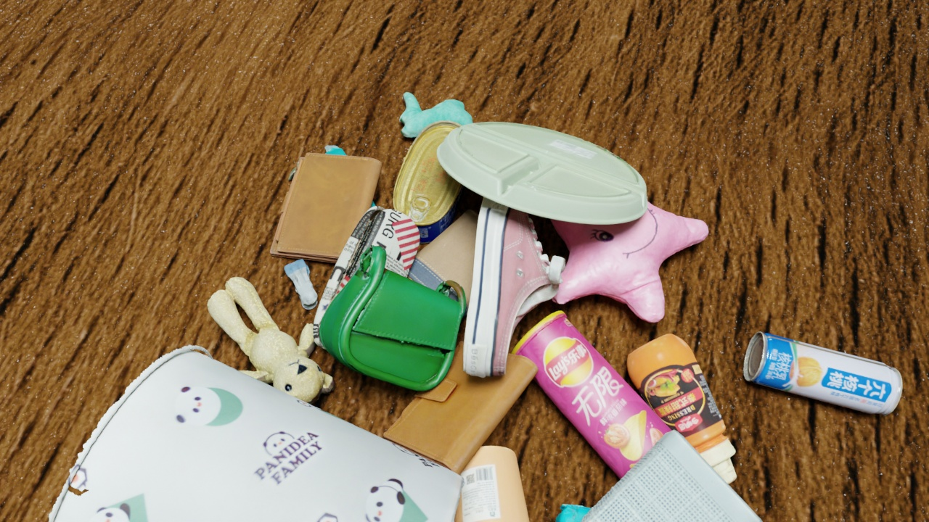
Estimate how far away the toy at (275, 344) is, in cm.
67.7
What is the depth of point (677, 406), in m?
0.621
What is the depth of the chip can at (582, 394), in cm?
64.3
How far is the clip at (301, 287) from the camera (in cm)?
73.3
